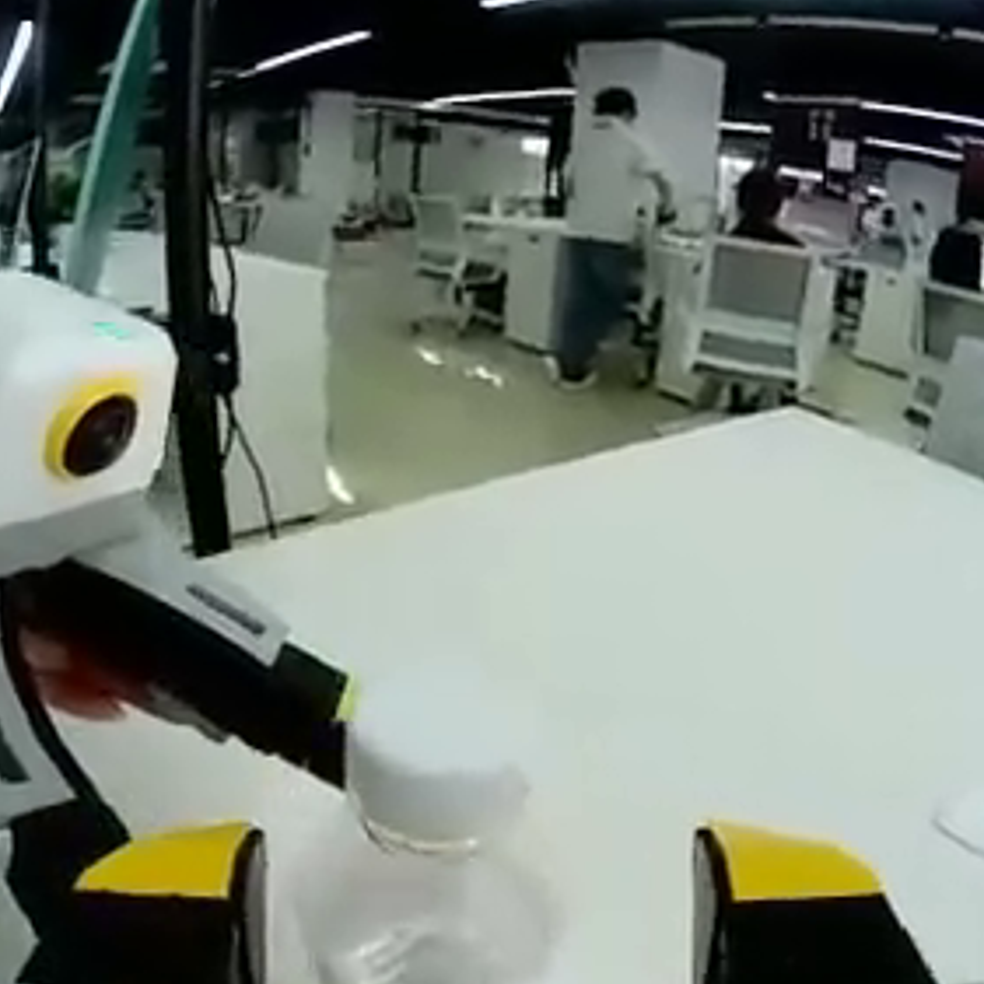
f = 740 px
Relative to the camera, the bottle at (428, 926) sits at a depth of 12.1 centimetres.
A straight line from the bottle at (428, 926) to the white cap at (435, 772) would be 3.8 centimetres long.
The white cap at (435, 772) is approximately 2.8 centimetres in width.
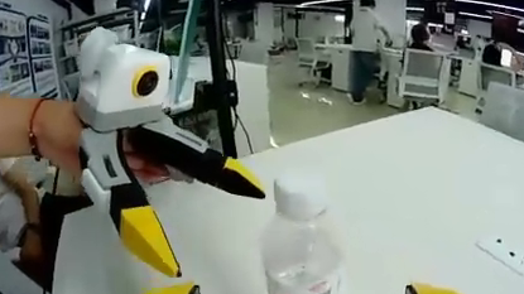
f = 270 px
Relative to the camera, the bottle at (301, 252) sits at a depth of 15.9 centimetres.
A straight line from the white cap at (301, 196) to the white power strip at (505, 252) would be 35.4 centimetres long.
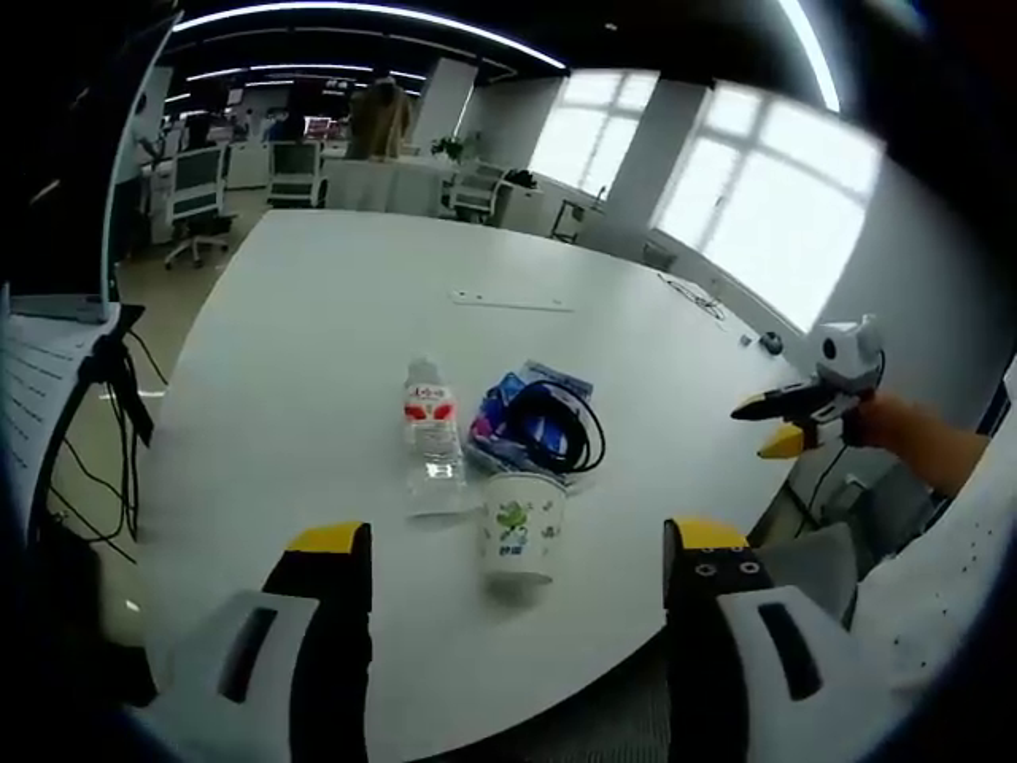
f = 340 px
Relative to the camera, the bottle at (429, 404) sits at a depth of 29.9 centimetres.
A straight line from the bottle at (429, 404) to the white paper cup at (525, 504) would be 12.5 centimetres long.
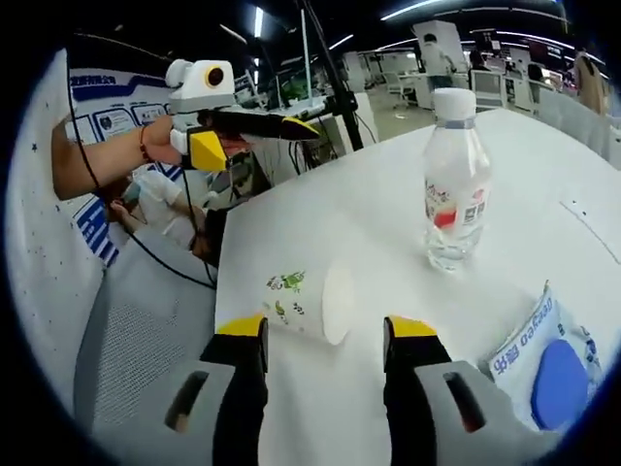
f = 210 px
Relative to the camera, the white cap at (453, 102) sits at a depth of 9.3 centimetres.
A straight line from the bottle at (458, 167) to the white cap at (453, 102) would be 4.5 centimetres long.
